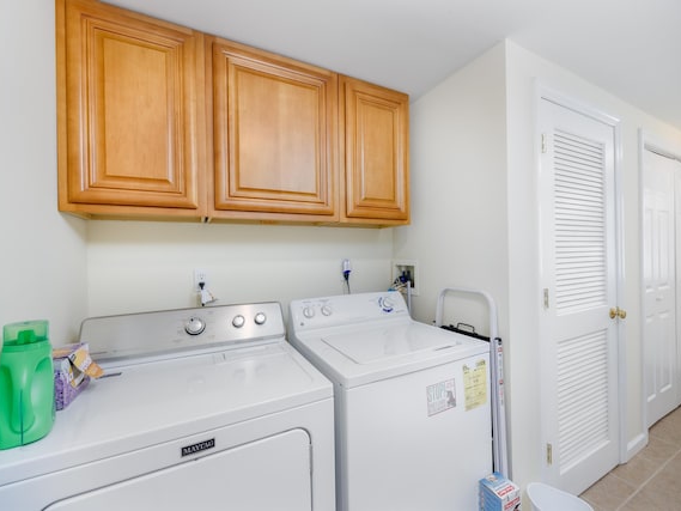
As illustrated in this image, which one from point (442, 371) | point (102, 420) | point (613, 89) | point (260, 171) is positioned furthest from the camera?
point (613, 89)

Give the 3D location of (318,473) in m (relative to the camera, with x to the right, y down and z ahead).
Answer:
(-0.07, 0.70, 0.96)

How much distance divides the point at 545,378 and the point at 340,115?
68.0 inches

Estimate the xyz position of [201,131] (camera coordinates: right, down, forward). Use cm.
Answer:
(-59, -53, 131)

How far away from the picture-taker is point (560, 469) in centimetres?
153

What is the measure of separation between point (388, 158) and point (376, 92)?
15.0 inches

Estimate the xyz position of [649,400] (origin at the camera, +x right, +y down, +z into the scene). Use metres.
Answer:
(2.32, 1.09, 2.18)

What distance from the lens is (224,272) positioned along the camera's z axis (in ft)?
5.45

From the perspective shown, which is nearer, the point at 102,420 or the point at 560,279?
the point at 102,420

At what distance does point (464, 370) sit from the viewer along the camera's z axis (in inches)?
49.7

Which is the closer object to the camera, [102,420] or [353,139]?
[102,420]

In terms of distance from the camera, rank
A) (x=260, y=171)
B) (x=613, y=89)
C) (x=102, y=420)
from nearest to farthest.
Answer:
(x=102, y=420) < (x=260, y=171) < (x=613, y=89)

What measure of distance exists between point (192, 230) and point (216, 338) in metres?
0.60

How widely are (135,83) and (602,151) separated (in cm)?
246

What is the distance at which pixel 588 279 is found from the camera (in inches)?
66.6

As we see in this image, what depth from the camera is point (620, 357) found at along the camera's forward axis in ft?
5.97

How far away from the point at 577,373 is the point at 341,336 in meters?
1.34

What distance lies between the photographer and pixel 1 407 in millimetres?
739

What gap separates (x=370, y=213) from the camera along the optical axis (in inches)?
67.6

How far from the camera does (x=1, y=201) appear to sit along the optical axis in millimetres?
838

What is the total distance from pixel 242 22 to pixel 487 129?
1.21m

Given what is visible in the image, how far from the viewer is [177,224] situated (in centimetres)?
157
